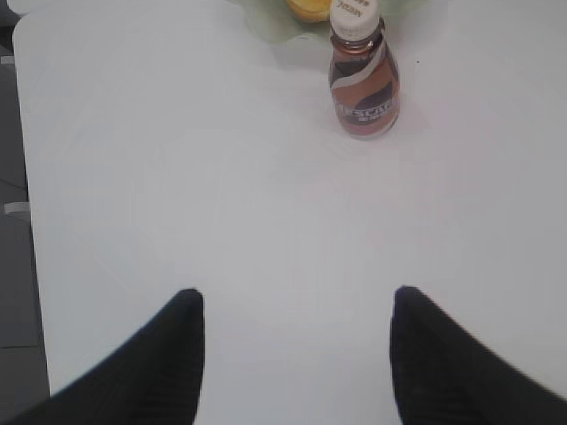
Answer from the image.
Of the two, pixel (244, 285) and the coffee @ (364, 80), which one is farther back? Pixel (244, 285).
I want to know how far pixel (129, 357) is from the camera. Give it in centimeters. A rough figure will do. Approx. 9 centimeters.
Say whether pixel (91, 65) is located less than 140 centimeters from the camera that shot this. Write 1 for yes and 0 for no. 1
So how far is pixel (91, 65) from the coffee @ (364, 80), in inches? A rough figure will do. Approx. 14 inches.
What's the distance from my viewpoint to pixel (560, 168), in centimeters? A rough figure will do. Approx. 42 centimeters.
